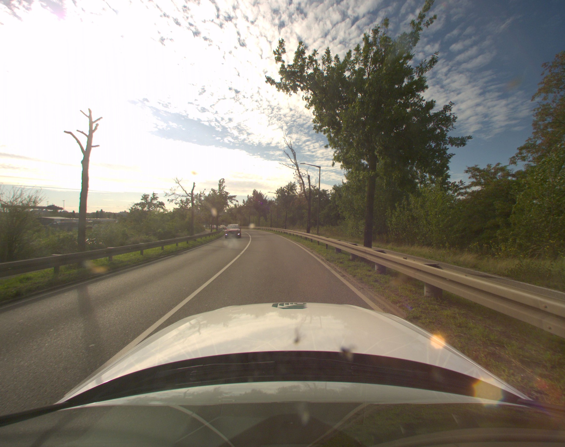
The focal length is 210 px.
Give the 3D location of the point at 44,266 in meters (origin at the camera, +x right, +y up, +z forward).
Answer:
(-6.32, -1.13, 5.53)

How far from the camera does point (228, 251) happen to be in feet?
42.6

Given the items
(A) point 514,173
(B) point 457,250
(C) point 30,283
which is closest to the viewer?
(C) point 30,283

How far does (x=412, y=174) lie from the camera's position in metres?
6.77

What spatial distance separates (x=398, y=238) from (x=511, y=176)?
7.46 m

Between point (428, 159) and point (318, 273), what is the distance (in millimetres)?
4705

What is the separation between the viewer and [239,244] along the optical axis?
17872 mm

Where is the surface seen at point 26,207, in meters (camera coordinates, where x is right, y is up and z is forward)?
(-10.42, 0.61, 8.49)

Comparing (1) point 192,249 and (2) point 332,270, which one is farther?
(1) point 192,249

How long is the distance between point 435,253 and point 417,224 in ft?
15.3

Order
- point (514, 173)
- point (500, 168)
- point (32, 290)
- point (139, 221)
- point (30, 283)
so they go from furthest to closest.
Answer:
1. point (139, 221)
2. point (500, 168)
3. point (514, 173)
4. point (30, 283)
5. point (32, 290)

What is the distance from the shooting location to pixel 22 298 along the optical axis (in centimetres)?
463

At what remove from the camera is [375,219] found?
16.5 meters

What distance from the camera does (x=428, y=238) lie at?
13633 millimetres

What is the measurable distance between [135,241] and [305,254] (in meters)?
13.1

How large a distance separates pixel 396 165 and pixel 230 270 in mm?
6955

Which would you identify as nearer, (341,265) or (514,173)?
(341,265)

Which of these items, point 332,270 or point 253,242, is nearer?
point 332,270

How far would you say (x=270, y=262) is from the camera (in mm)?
8765

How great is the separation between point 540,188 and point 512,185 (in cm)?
482

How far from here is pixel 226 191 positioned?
4153 cm

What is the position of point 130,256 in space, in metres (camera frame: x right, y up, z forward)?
(-7.24, -1.55, 9.80)

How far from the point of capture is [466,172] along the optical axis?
581 inches
